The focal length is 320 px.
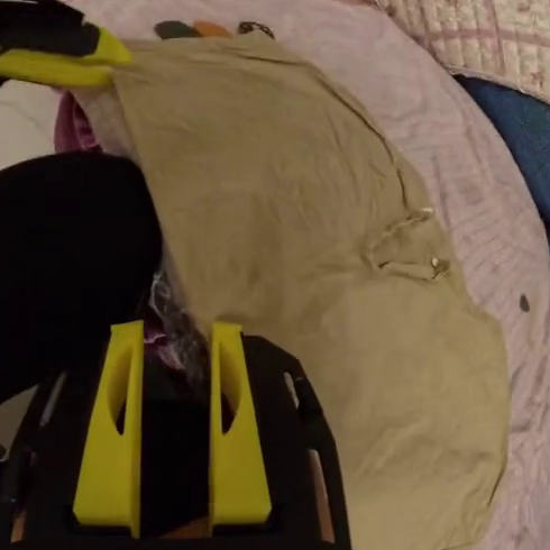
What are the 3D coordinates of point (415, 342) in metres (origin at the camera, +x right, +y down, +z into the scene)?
(0.136, 0.058, 0.288)

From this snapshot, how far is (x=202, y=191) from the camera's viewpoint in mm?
266

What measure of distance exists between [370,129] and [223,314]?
12.47 inches

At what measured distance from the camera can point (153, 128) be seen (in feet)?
0.904

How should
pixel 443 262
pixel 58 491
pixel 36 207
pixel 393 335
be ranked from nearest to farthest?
pixel 58 491
pixel 36 207
pixel 393 335
pixel 443 262

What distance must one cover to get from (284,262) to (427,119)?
17.59 inches

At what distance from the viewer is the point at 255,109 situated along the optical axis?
33.4 cm

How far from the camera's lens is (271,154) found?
1.016ft

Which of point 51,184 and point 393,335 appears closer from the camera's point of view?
point 51,184

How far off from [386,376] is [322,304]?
0.284ft

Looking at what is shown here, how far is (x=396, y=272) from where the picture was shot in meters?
0.302

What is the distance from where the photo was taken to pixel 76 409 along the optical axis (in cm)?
6.6

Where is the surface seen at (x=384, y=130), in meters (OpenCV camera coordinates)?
(0.162, -0.205, 0.431)

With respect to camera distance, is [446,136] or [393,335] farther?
[446,136]

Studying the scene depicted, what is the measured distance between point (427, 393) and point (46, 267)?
1.196 ft

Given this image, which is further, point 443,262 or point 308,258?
point 443,262

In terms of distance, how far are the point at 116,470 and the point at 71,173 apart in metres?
0.253

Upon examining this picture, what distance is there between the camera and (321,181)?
313 mm

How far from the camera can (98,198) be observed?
0.781 feet

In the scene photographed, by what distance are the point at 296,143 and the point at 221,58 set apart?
6.46 inches

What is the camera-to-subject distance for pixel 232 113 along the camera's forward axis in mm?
320

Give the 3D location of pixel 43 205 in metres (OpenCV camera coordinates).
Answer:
(-0.184, -0.065, 0.212)

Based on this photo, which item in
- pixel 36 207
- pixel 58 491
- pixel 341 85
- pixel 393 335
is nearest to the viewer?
pixel 58 491
